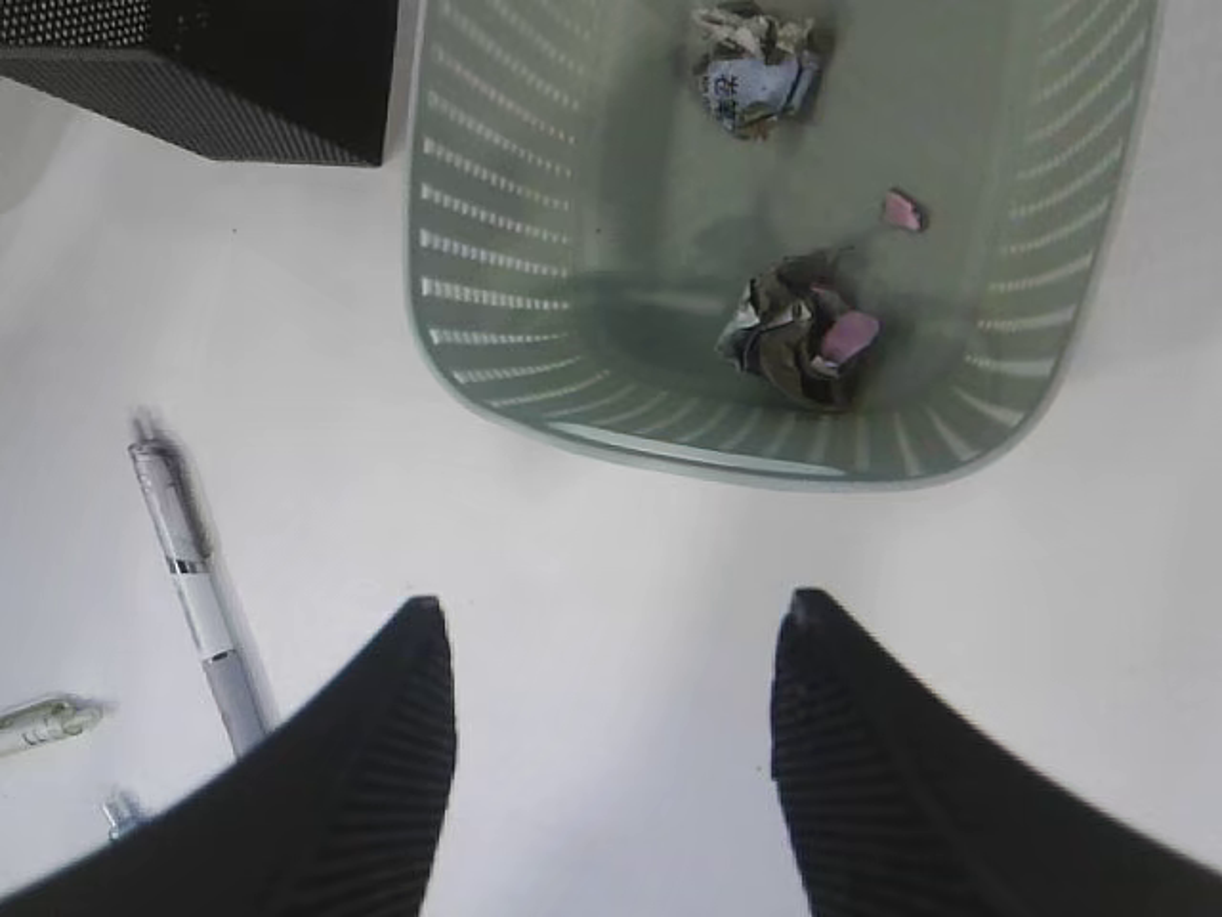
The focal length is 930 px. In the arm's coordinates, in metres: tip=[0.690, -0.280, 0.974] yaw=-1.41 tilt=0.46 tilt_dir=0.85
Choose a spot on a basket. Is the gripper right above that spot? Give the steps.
Basket: at (764, 449)
Spot straight below the gripper: (764, 461)
Error right in the image ≈ 0.008 m
Error up in the image ≈ 0.011 m
Image right, in the arm's axes = (cos(yaw), sin(yaw)) = (cos(-1.41), sin(-1.41)) = (0.160, -0.987)
Image up, in the arm's axes = (-sin(yaw), cos(yaw)) = (0.987, 0.160)
Move = error right * image right + error up * image up = 0.008 * (0.160, -0.987) + 0.011 * (0.987, 0.160) = (0.012, -0.006) m
Target = tip + move = (0.690, -0.280) + (0.012, -0.006) = (0.702, -0.286) m
Length of the move = sqrt(0.012^2 + (-0.006)^2) = 0.013 m
Lined up (within 0.02 m)? 0.013 < 0.02, so yes
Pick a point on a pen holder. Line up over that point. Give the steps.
Pen holder: at (210, 65)
Spot straight below the gripper: (764, 461)
Error right in the image ≈ -0.133 m
Error up in the image ≈ 0.108 m
Image right, in the arm's axes = (cos(yaw), sin(yaw)) = (cos(-1.41), sin(-1.41)) = (0.160, -0.987)
Image up, in the arm's axes = (-sin(yaw), cos(yaw)) = (0.987, 0.160)
Move = error right * image right + error up * image up = -0.133 * (0.160, -0.987) + 0.108 * (0.987, 0.160) = (0.085, 0.149) m
Target = tip + move = (0.690, -0.280) + (0.085, 0.149) = (0.775, -0.131) m
Length of the move = sqrt(0.085^2 + 0.149^2) = 0.172 m
Lined up before moving (within 0.02 m)? 0.172 >= 0.02, so no
